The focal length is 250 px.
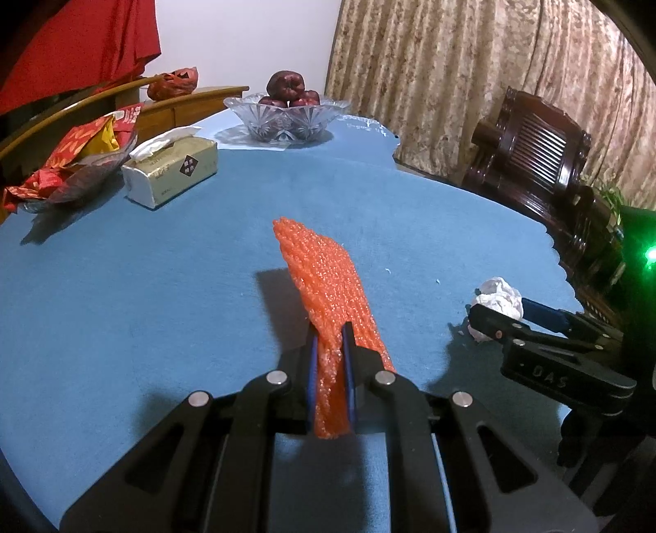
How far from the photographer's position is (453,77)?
4.363 ft

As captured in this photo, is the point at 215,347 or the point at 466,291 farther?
the point at 466,291

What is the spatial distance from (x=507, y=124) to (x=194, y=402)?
188.7 cm

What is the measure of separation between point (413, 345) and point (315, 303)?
0.299 feet

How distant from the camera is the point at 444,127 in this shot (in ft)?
5.305

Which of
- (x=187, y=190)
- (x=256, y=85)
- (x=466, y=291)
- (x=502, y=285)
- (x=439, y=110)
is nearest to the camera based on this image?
(x=502, y=285)

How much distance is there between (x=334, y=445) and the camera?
11.4 cm

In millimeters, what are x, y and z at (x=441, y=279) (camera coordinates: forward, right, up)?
(220, 104, -10)

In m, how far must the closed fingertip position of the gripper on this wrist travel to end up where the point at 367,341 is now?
0.020

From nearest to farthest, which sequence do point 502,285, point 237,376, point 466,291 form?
point 237,376
point 502,285
point 466,291

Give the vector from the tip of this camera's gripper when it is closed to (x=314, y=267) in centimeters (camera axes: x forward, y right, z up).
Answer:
(0.6, -0.8, 3.6)

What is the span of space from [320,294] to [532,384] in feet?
0.402

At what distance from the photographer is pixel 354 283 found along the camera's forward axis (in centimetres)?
14.8

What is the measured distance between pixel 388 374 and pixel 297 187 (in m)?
0.276

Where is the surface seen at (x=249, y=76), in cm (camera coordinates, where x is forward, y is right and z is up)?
(129.1, -55.2, 132.6)

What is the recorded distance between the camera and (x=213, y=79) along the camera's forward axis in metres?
1.103

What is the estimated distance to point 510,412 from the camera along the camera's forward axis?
0.127 m

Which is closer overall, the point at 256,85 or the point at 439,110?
the point at 256,85

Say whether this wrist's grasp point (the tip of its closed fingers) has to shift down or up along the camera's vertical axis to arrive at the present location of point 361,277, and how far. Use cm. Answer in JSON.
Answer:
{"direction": "up", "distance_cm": 2.8}

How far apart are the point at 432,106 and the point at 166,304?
2.139m

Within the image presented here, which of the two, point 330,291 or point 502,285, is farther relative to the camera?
point 502,285

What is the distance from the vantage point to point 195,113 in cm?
86.7

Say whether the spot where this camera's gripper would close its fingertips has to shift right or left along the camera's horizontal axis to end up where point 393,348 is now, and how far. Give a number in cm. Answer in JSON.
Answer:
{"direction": "right", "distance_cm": 4.4}

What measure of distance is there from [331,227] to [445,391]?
0.185m

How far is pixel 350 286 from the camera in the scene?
5.68 inches

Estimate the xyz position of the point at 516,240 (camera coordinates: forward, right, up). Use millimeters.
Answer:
(296, 275, 42)

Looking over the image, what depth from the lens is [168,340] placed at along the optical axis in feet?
0.469
